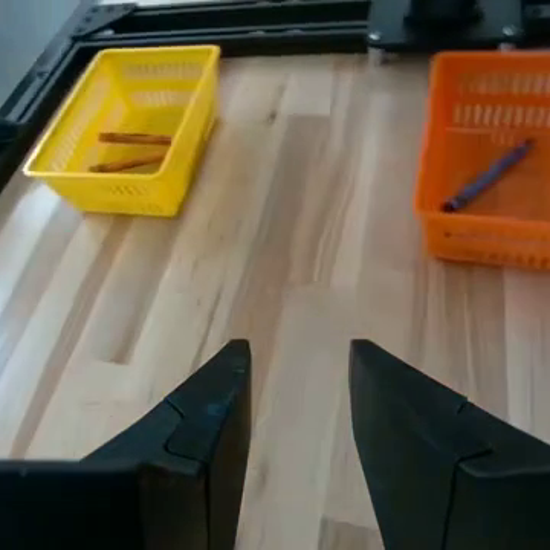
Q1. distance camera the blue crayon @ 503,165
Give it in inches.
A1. 13.4 in

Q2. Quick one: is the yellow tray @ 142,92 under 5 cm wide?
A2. no

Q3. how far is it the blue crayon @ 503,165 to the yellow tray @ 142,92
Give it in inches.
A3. 12.1 in

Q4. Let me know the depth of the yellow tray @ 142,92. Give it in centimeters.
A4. 44.6 cm

